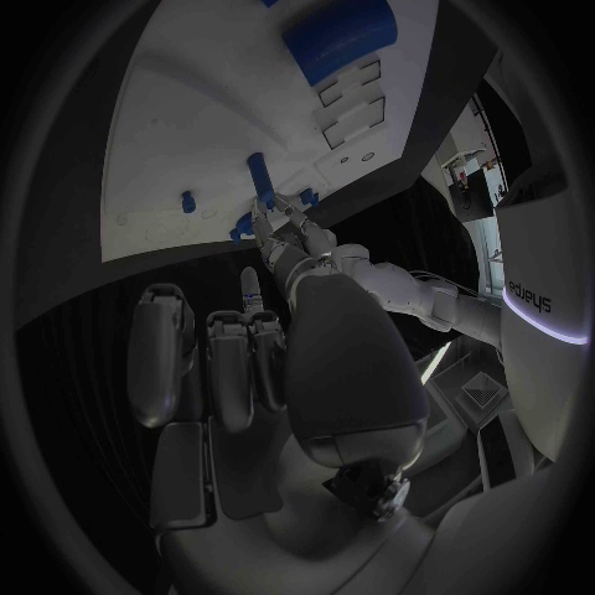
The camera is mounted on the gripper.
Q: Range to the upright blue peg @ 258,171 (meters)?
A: Roughly 0.135 m.
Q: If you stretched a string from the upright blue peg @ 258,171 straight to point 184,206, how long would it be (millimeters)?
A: About 75 mm.
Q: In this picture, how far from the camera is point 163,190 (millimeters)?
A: Roughly 108 mm.
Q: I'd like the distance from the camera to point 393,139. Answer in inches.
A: I'd say 7.7 in.
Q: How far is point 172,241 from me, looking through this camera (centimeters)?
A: Depth: 21.4 cm.
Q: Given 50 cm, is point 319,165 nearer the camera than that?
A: Yep.
